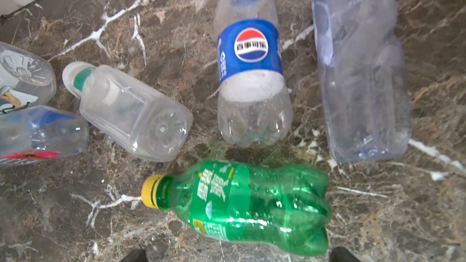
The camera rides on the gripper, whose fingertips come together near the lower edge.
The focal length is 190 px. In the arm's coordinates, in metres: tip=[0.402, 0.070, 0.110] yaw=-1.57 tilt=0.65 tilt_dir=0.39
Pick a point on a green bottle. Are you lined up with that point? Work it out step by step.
Green bottle: at (239, 202)
Going straight down, the gripper lands at: (252, 233)
Gap right in the picture ≈ -0.008 m
Gap up in the picture ≈ 0.020 m
Picture right, in the arm's axes = (cos(yaw), sin(yaw)) = (cos(-1.57), sin(-1.57)) = (0.001, -1.000)
Picture up, in the arm's axes = (-sin(yaw), cos(yaw)) = (1.000, 0.001)
Move = gap right * picture right + gap up * picture up = -0.008 * (0.001, -1.000) + 0.020 * (1.000, 0.001) = (0.020, 0.008) m
Target = tip + move = (0.402, 0.070) + (0.020, 0.008) = (0.422, 0.078) m
Length of the move = sqrt(0.020^2 + 0.008^2) = 0.022 m
Lined up (within 0.02 m)? 0.022 >= 0.02, so no
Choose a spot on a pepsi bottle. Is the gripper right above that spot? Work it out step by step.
Pepsi bottle: at (255, 107)
Going straight down, the gripper lands at: (252, 233)
Gap right in the picture ≈ 0.003 m
Gap up in the picture ≈ 0.083 m
Picture right, in the arm's axes = (cos(yaw), sin(yaw)) = (cos(-1.57), sin(-1.57)) = (0.001, -1.000)
Picture up, in the arm's axes = (-sin(yaw), cos(yaw)) = (1.000, 0.001)
Move = gap right * picture right + gap up * picture up = 0.003 * (0.001, -1.000) + 0.083 * (1.000, 0.001) = (0.083, -0.003) m
Target = tip + move = (0.402, 0.070) + (0.083, -0.003) = (0.485, 0.067) m
Length of the move = sqrt(0.083^2 + (-0.003)^2) = 0.083 m
Lined up (within 0.02 m)? 0.083 >= 0.02, so no
